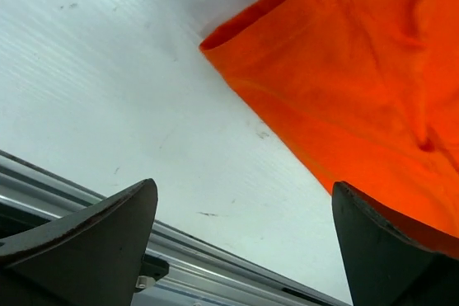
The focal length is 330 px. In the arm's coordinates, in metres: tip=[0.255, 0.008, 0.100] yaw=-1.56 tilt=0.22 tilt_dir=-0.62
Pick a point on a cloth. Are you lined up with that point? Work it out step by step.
Cloth: at (379, 62)
Going straight down, the gripper lands at: (234, 90)
Offset right in the image ≈ 0.091 m
Offset up in the image ≈ 0.020 m
Image right, in the arm's axes = (cos(yaw), sin(yaw)) = (cos(-1.56), sin(-1.56)) = (0.011, -1.000)
Image up, in the arm's axes = (-sin(yaw), cos(yaw)) = (1.000, 0.011)
Move = offset right × image right + offset up × image up = 0.091 × (0.011, -1.000) + 0.020 × (1.000, 0.011) = (0.021, -0.091) m
New position = tip + move = (0.255, 0.008) + (0.021, -0.091) = (0.276, -0.083) m
Distance to move = √(0.021² + (-0.091)²) = 0.093 m
Lined up (within 0.02 m)? 0.093 ≥ 0.02, so no
